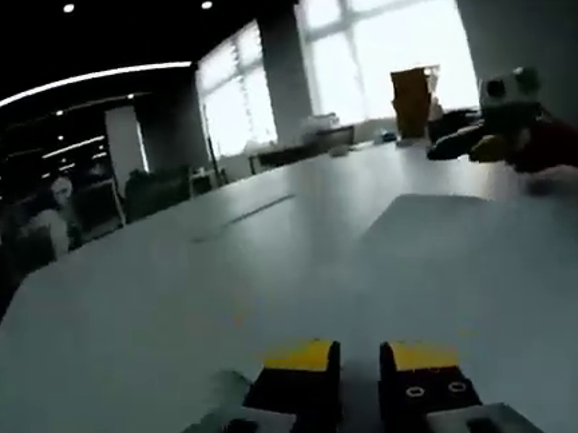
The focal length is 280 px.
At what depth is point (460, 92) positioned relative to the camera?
1912mm

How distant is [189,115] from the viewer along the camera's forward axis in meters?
4.88

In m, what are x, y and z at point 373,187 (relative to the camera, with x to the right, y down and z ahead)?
(0.152, -0.052, 0.489)

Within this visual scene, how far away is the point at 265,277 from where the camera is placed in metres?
0.25

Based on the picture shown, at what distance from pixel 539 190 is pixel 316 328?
32.9 centimetres

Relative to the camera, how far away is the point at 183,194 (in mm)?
1146

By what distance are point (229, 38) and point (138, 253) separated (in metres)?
4.14

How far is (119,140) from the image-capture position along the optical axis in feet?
16.05

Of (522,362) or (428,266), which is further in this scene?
(428,266)

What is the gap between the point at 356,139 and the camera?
9.001ft

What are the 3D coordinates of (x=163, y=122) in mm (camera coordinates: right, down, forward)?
(-2992, -2086, 5815)

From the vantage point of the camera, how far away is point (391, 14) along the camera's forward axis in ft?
6.73

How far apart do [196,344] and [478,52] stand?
261.9 cm

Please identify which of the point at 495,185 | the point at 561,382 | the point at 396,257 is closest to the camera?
the point at 561,382

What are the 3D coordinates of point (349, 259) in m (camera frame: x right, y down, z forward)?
(0.052, 0.038, 0.239)

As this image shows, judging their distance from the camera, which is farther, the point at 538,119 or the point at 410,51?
the point at 410,51

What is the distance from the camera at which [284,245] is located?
321 mm

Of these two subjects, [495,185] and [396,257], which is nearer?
[396,257]

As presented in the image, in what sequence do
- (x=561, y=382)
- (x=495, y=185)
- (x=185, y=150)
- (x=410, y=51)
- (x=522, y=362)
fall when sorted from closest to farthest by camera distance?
(x=561, y=382) → (x=522, y=362) → (x=495, y=185) → (x=410, y=51) → (x=185, y=150)

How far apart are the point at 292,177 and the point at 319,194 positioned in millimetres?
374

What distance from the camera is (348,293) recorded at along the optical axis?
0.19 meters

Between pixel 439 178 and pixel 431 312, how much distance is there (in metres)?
0.37

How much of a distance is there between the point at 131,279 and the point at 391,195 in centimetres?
39.7
